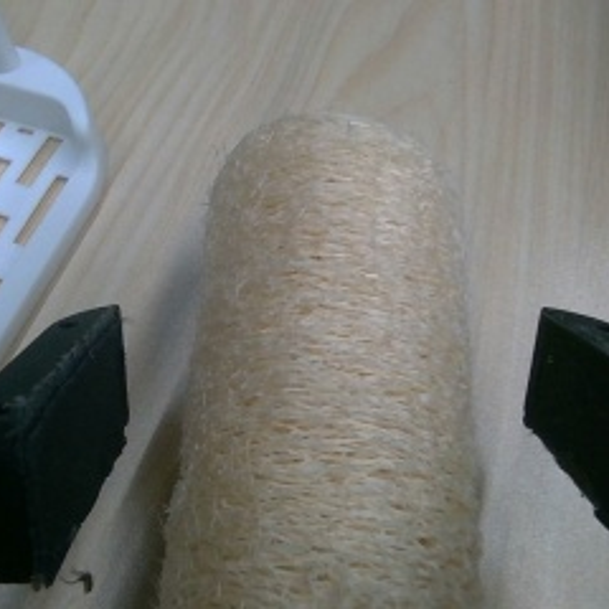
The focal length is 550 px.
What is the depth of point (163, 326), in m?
0.128
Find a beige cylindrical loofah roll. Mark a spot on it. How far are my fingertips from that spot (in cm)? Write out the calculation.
Where the fingertips would meet: pixel (326, 341), depth ≈ 11.4 cm
Beige cylindrical loofah roll: pixel (326, 503), depth ≈ 6.6 cm
Ahead = object depth - fingertip depth = 6.6 - 11.4 = -4.8 cm
Right of the fingertips ≈ -0.4 cm
Down from the fingertips ≈ 1.6 cm
Total distance = √(ahead² + right² + down²) = √((-4.8)² + (-0.4)² + 1.6²) = 5.1 cm
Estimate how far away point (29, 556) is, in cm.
6.6
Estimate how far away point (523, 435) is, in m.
0.118
